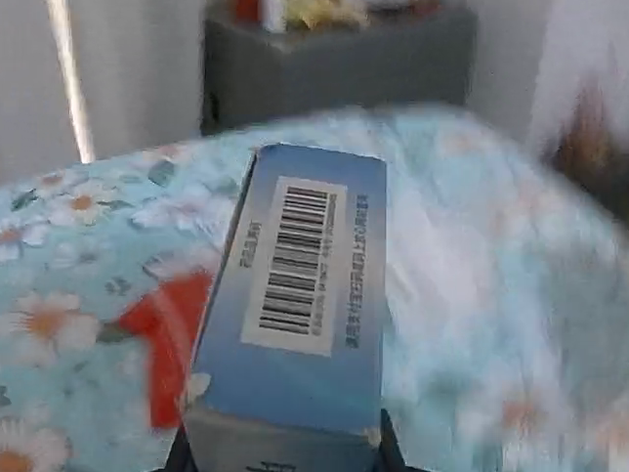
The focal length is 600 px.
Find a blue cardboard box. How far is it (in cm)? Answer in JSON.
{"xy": [285, 364], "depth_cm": 9.0}
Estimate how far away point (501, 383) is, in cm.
30.9
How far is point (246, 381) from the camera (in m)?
0.087
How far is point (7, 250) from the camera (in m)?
0.404
